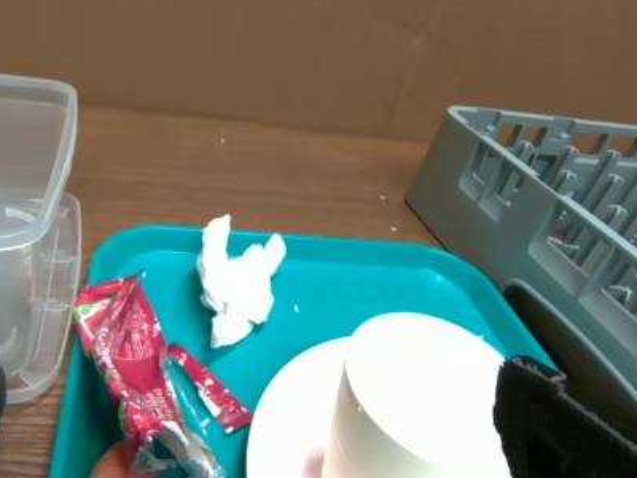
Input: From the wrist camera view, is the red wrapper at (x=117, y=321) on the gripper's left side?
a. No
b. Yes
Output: b
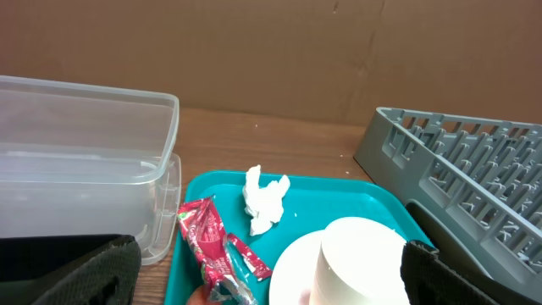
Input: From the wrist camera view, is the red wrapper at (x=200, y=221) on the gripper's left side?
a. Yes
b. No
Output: a
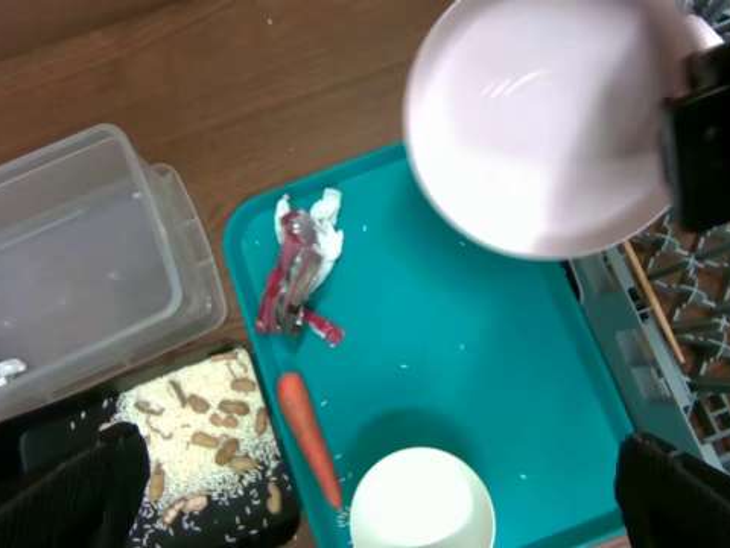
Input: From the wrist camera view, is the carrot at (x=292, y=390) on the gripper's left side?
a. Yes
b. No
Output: a
